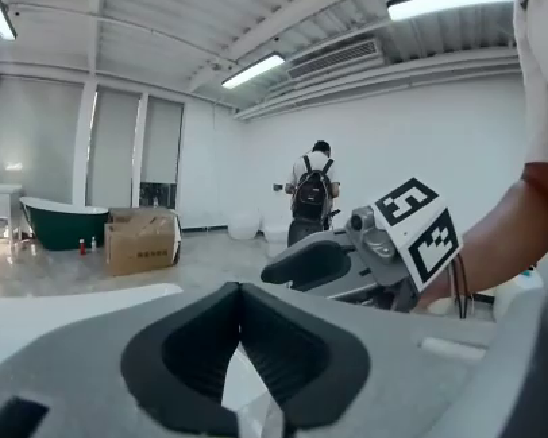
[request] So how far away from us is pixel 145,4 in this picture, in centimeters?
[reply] Pixel 145,4 sits about 110.3 centimeters away.
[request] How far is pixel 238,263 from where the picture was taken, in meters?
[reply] Maybe 2.843 meters.
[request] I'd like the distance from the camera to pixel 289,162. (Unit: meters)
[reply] It's about 3.775 meters away.
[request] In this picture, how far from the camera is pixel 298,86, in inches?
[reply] Approximately 110.8 inches.
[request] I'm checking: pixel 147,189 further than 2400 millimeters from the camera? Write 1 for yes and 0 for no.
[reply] 1
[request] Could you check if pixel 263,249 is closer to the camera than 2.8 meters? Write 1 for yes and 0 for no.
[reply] 0
